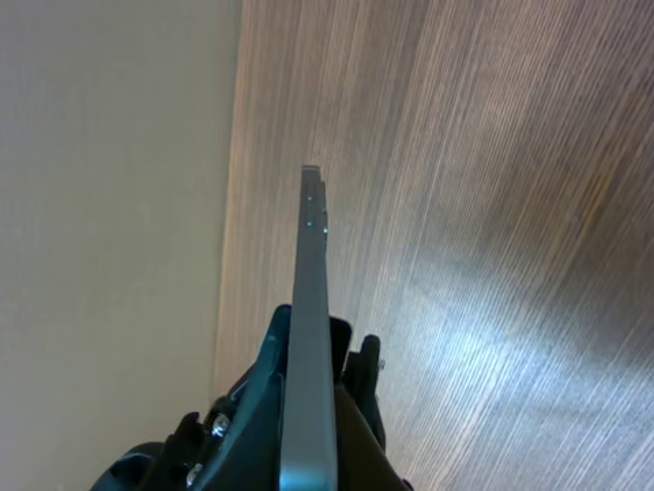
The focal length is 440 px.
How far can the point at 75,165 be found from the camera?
0.429 m

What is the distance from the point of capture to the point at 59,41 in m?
0.373

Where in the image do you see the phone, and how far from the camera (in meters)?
[311, 300], 0.099 meters

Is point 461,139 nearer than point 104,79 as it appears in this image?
Yes

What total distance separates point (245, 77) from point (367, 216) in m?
0.224

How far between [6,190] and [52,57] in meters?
0.129

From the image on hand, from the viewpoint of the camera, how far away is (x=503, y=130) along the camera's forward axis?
0.975 feet

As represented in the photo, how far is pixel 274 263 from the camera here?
0.528 meters

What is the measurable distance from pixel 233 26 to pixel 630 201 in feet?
1.355

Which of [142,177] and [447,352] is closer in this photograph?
[447,352]

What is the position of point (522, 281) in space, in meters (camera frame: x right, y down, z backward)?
(0.135, 0.025, -0.310)

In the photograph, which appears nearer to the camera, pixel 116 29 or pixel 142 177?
pixel 116 29

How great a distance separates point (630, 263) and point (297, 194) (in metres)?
0.299

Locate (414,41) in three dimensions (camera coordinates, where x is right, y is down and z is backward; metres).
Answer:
(0.065, -0.151, -0.330)

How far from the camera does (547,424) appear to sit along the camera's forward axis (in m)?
0.320

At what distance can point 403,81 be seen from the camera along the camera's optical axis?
0.344 metres

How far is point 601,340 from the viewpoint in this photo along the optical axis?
0.282 metres

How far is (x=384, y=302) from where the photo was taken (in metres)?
0.410
